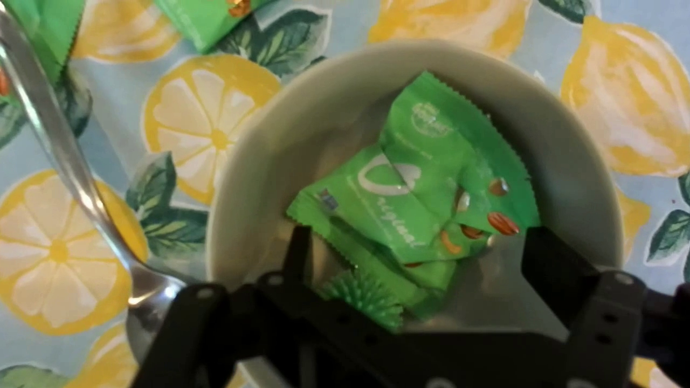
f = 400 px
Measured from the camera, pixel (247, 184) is 146 millimeters away.
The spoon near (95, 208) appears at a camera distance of 192 millimeters.
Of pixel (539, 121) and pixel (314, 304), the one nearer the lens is pixel (314, 304).
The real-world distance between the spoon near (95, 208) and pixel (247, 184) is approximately 97 millimeters.
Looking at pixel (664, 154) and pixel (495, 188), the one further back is pixel (664, 154).
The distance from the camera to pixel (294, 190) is 183 millimeters.
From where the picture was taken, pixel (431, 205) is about 170 millimeters away.
